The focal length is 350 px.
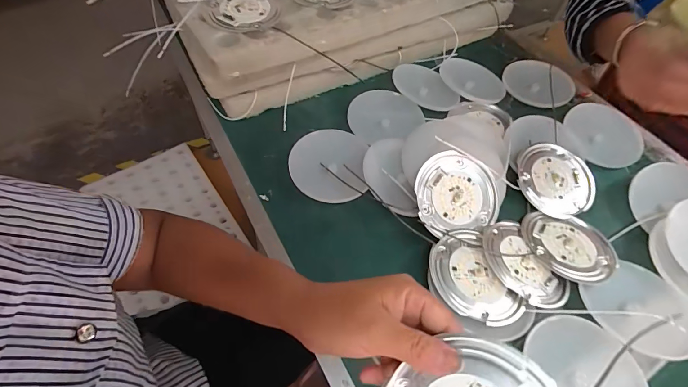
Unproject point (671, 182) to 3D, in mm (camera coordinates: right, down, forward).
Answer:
(433, -14, 459)

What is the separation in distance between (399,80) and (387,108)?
0.068 meters

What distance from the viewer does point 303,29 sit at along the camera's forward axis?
17.72 inches

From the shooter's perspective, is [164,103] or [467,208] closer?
[467,208]

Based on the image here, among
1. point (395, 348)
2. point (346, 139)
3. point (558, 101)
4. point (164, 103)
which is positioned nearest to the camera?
point (395, 348)

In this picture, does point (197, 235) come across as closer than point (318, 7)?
Yes

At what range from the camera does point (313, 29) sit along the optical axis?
0.455 m

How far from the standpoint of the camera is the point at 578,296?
0.375 metres

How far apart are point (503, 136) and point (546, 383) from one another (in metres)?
0.372

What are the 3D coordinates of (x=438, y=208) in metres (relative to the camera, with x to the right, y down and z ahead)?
(0.110, 0.018, 0.404)

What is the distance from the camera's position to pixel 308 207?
0.429 m

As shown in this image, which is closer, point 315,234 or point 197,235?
point 197,235

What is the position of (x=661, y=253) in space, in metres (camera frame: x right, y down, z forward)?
(0.380, 0.071, 0.414)

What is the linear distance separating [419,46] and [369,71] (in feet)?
0.330

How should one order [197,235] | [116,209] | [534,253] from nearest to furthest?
1. [116,209]
2. [197,235]
3. [534,253]

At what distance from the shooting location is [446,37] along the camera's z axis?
607mm

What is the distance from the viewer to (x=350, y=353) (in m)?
0.213

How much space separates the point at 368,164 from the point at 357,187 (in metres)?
0.037

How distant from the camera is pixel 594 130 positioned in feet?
1.725

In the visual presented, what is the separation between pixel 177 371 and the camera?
0.328 m

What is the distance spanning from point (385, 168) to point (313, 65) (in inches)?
7.49

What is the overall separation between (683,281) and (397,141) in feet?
1.214

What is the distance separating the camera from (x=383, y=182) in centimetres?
44.4
